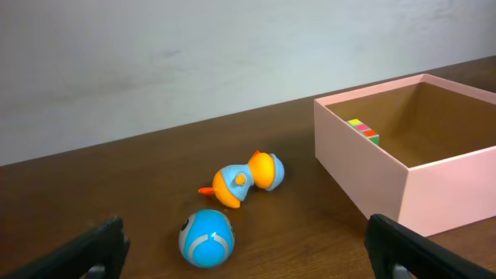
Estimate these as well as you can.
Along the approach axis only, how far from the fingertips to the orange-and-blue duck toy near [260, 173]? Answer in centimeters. 22.0
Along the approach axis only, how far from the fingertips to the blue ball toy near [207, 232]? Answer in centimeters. 11.3
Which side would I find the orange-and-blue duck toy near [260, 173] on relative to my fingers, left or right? right
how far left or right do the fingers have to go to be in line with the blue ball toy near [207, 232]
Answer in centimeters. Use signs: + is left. 4.0
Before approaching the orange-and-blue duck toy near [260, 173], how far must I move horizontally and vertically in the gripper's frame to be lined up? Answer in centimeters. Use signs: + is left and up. (-1.7, -12.2)
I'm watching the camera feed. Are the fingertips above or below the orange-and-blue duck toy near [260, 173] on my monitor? below
